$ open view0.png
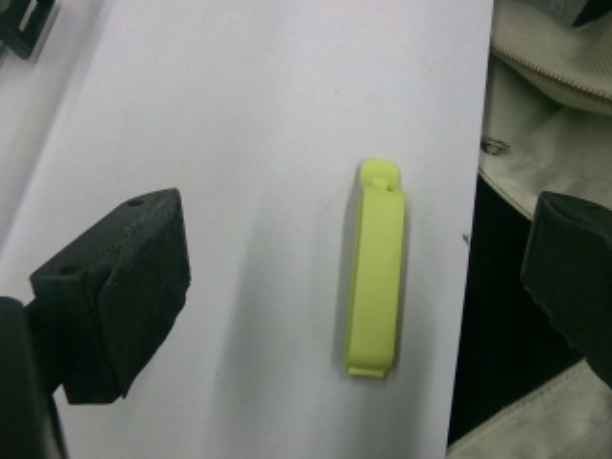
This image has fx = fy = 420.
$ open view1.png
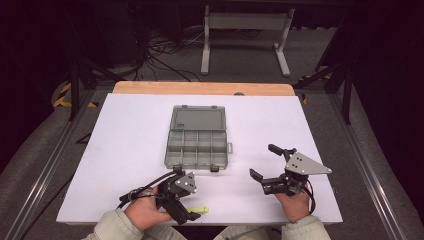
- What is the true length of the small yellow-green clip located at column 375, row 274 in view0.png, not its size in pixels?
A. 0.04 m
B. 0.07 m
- B. 0.07 m
